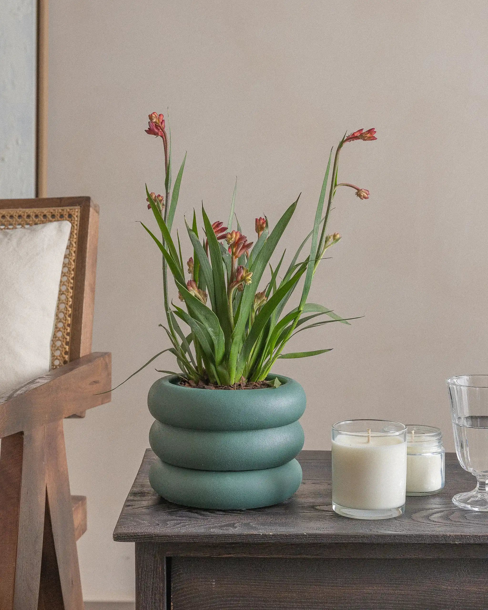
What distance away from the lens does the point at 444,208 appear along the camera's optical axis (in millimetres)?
1592

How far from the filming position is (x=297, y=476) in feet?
2.44

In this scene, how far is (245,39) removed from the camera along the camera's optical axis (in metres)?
1.58

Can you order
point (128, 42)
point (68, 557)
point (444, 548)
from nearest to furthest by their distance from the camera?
point (444, 548)
point (68, 557)
point (128, 42)

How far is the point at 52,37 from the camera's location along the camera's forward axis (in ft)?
5.23

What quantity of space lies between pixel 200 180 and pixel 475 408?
3.47 ft

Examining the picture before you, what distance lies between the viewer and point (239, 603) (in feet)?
2.11

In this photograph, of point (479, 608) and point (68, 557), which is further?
point (68, 557)

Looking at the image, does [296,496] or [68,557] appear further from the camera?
[68,557]

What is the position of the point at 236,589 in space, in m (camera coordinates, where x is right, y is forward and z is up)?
(-0.01, 0.65, -0.30)

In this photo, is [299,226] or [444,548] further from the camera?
[299,226]

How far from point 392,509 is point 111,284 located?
1100 millimetres

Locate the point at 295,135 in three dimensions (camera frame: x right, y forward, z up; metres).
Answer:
(0.13, 1.59, 0.44)

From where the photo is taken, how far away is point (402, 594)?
64 cm

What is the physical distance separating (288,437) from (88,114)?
118 cm

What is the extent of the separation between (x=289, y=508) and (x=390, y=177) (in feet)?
3.58

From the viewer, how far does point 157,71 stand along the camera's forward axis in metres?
1.58

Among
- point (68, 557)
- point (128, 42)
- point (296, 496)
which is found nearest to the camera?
point (296, 496)

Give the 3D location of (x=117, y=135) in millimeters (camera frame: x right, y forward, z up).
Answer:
(-330, 1596, 441)

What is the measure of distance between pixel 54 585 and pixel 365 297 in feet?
3.23

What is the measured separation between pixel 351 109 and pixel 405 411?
80 centimetres

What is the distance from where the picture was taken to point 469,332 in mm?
1600

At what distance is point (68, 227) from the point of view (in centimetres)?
119
